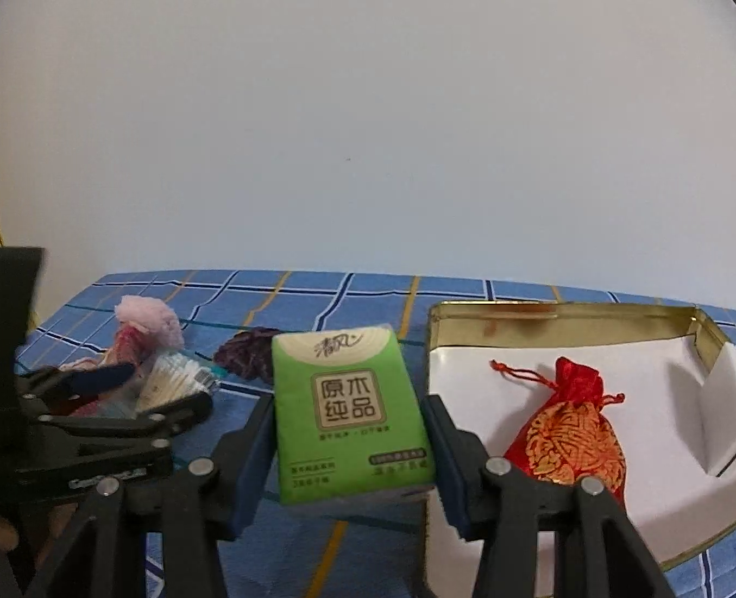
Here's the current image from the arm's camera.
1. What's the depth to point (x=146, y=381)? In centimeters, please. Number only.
20.0
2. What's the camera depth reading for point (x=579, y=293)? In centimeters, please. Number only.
32.4
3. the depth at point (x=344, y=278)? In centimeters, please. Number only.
38.5
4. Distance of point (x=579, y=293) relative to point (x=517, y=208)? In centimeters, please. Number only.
12.2
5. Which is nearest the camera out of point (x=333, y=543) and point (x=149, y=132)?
point (x=333, y=543)
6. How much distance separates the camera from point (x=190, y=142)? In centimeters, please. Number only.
34.5
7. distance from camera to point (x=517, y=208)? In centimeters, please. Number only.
31.1
